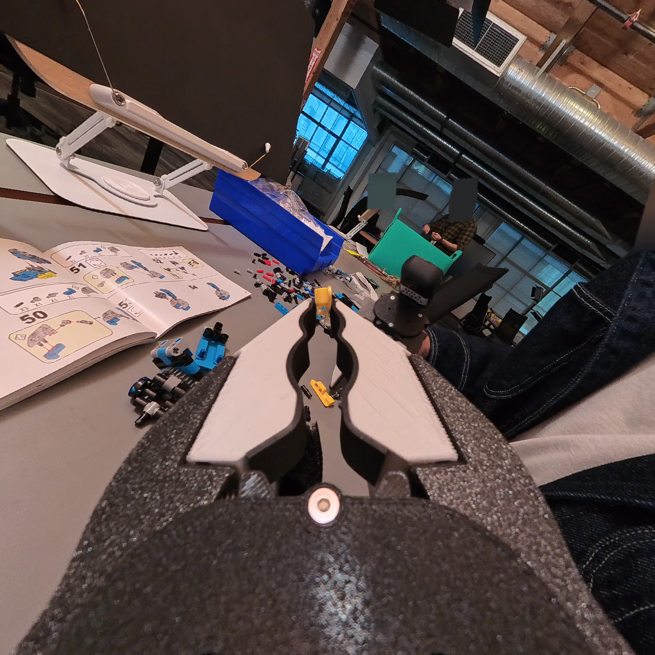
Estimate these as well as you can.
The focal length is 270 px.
Input: distance from camera to the spot at (120, 596)?
Output: Approximately 41 millimeters.
Input: distance from camera to the spot at (515, 162)?
Output: Approximately 4147 millimeters.
Input: distance from camera to the spot at (91, 175)?
Output: Approximately 409 millimeters.
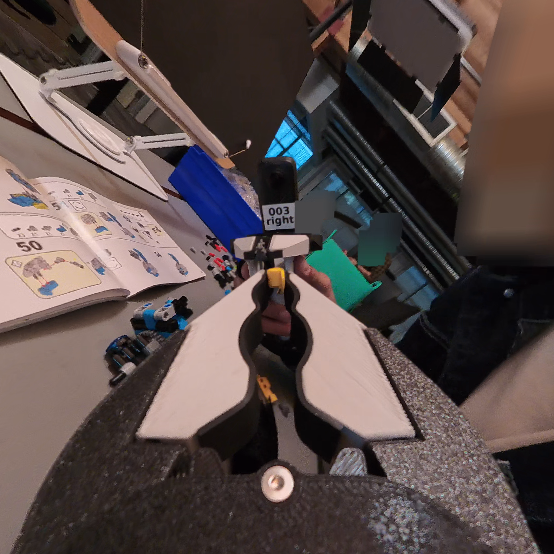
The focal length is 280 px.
Input: distance from camera to the spot at (26, 446)?
Output: Approximately 118 millimeters.
Input: distance from camera to the spot at (87, 18)?
Output: Approximately 285 millimeters.
Input: distance from camera to the spot at (499, 461)?
Output: Approximately 209 millimeters.
